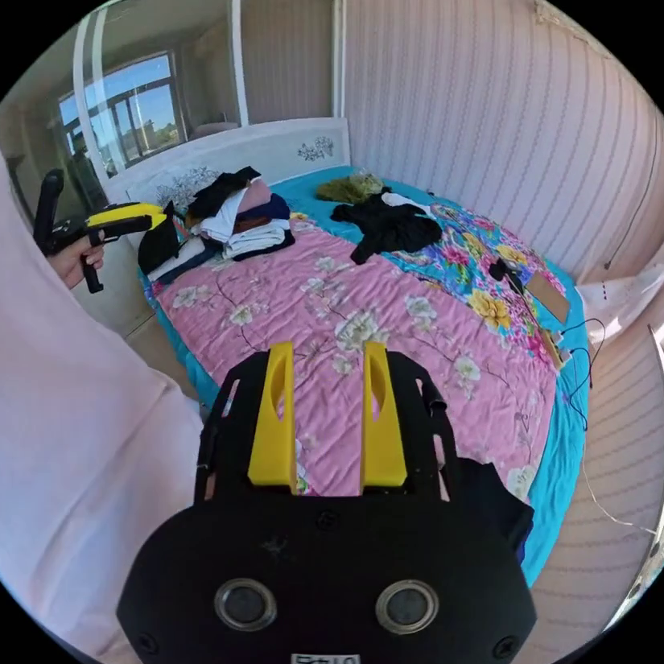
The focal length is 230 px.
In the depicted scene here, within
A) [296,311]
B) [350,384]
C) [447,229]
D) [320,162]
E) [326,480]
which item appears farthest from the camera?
[320,162]

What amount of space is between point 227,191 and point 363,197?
0.95 meters

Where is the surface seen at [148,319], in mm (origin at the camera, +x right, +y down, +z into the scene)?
(-1544, -126, 1532)

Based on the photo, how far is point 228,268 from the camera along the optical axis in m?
0.96

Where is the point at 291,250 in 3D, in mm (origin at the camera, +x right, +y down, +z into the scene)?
(-191, -389, 1033)

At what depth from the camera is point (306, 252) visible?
1.02 metres

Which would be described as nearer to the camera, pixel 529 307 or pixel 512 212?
pixel 529 307

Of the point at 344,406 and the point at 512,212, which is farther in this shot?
the point at 512,212

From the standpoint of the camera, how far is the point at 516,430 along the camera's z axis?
55.5 centimetres

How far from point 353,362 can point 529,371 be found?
28.59 inches

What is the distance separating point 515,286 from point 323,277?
1.02 meters

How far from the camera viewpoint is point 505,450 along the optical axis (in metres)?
0.52

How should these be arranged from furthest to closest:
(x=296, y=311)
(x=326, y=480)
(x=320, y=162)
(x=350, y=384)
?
(x=320, y=162) → (x=296, y=311) → (x=350, y=384) → (x=326, y=480)

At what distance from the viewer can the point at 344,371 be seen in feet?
2.23

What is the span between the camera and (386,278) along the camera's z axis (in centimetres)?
92.4

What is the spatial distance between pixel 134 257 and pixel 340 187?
5.103 ft

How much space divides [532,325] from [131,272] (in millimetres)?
2502

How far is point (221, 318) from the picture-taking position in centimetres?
78.8

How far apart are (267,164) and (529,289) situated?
1946mm

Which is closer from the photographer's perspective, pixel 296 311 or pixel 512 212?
pixel 296 311

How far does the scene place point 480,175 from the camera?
1269 millimetres

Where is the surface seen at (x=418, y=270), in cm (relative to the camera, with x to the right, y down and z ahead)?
(40.7, -28.9, 99.7)

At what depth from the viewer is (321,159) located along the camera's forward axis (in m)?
1.70
